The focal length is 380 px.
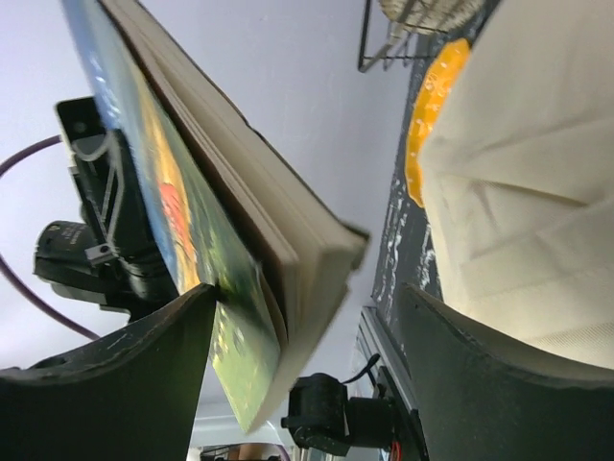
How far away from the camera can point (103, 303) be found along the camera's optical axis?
343 millimetres

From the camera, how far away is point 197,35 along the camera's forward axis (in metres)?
0.658

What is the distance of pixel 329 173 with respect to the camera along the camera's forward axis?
2.359 feet

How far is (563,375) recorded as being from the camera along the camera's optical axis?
6.6 centimetres

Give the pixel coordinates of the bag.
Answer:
(537,173)

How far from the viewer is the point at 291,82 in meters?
0.680

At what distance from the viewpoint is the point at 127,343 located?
0.087 meters

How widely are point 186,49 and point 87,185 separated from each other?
0.512m

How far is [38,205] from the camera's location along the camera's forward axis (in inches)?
26.64

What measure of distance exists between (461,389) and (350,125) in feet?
2.160

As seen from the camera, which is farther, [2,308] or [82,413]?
[2,308]

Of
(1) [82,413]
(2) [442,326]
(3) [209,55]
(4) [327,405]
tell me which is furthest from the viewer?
(3) [209,55]

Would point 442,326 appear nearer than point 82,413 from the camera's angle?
No

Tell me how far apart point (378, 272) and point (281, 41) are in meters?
0.460

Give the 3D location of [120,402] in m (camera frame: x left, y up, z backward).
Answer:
(0.038, -0.034, -0.075)

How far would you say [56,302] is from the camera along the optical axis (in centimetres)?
71.8

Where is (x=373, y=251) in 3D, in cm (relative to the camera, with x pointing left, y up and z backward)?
(-12.6, -3.3, -75.4)

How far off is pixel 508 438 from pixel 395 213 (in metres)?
0.615
